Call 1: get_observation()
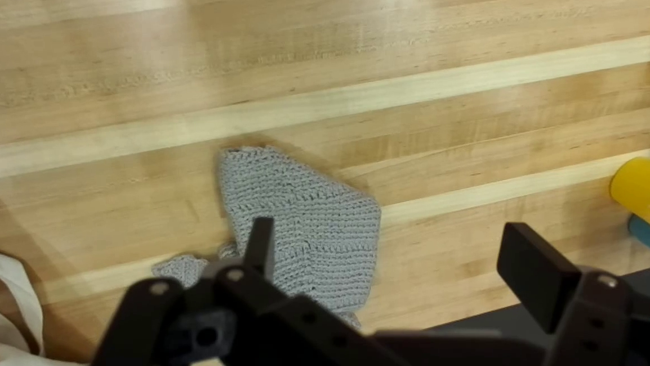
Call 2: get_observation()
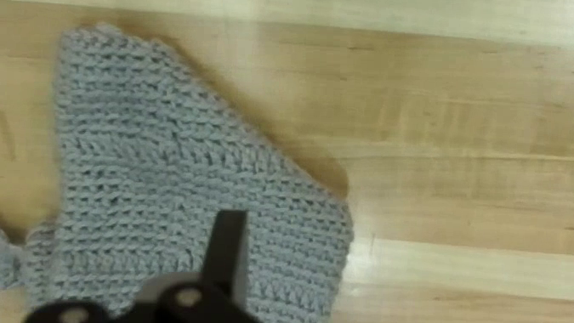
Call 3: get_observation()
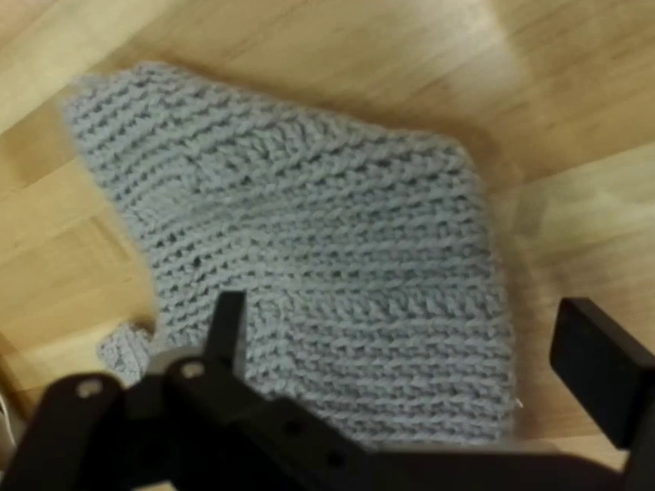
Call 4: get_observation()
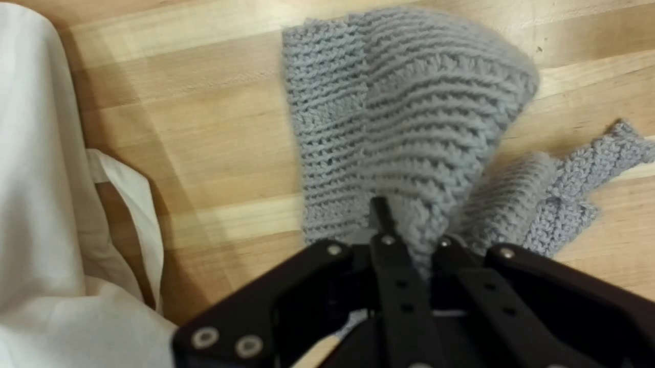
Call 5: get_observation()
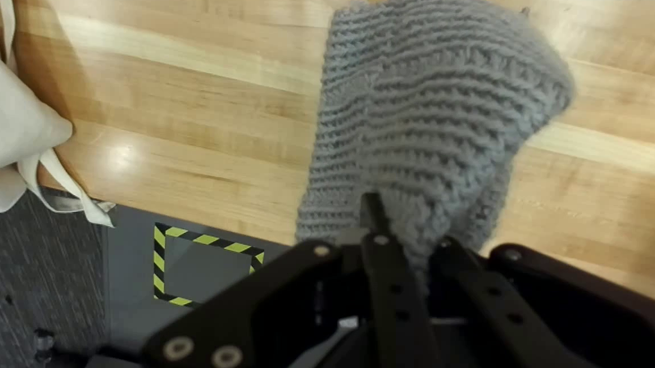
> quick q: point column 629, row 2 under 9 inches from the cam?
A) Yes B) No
B)
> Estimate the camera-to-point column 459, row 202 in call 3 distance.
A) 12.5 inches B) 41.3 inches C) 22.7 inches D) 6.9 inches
D)
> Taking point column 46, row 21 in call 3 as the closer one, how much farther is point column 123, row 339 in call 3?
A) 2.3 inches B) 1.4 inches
A)
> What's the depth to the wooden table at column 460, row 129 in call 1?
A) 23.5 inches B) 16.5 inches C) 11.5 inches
B)
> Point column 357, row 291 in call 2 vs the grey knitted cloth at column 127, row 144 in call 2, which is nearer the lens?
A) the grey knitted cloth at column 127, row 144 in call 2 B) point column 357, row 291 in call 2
A)
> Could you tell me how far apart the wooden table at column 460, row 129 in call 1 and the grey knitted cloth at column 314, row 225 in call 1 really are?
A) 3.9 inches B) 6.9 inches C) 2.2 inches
B)
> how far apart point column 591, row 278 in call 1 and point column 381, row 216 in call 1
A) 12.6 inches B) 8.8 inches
A)
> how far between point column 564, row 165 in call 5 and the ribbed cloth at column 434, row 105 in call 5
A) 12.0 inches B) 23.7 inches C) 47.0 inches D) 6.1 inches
A)
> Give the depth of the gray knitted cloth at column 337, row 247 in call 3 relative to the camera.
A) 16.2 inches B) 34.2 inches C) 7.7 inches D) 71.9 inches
C)
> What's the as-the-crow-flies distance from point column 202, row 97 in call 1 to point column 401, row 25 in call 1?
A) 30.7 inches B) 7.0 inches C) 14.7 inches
B)
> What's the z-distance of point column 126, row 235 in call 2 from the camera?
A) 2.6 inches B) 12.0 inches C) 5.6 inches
B)
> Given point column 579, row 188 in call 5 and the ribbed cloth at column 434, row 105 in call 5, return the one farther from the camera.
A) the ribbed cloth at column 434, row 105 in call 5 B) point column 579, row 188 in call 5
B)
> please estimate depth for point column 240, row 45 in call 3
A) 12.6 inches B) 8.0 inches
B)
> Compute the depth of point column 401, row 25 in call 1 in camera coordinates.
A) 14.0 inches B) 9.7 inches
A)
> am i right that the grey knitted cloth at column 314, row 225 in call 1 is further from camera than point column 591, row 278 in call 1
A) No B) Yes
B)
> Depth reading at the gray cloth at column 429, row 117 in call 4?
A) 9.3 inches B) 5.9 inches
B)
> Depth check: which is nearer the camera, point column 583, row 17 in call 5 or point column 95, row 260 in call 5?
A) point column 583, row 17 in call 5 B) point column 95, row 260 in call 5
A)
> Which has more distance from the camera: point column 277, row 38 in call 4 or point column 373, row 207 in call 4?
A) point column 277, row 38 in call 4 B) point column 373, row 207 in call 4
A)
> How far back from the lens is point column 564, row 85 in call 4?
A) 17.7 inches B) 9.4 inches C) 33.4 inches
B)
